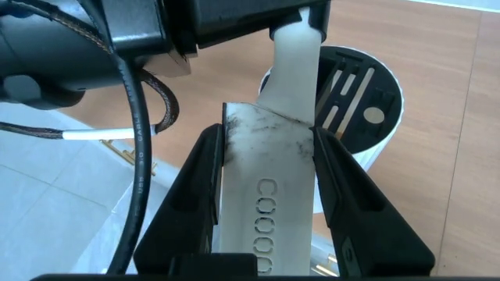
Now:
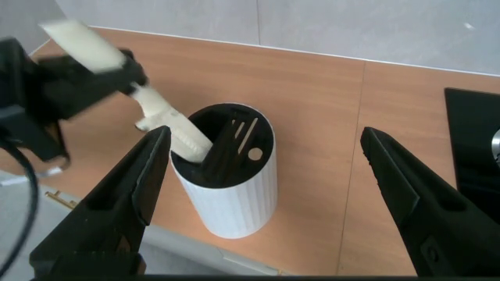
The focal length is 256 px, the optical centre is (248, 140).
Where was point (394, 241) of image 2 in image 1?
out of view
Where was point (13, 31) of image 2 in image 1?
out of view
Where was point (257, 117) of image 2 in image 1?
[373, 67]
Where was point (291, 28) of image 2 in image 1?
out of view
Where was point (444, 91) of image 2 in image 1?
out of view
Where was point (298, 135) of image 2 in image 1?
hidden
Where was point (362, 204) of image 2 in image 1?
[473, 192]
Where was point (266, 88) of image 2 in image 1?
[345, 41]
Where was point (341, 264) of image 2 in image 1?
[442, 260]
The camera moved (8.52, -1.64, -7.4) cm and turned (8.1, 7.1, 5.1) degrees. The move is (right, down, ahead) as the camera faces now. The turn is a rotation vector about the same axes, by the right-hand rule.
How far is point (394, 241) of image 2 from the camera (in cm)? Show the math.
Match in image 1: out of view, so can't triangulate
Depth by eye ≈ 44.7 cm
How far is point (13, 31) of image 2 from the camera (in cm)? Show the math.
Match in image 1: out of view, so can't triangulate
Depth by eye ≈ 82.4 cm
